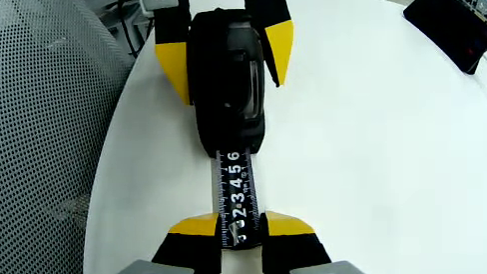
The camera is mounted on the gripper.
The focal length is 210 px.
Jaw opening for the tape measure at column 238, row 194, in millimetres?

Around 22 millimetres across.

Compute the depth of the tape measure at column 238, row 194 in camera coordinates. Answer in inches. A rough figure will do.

Close to 5 inches.

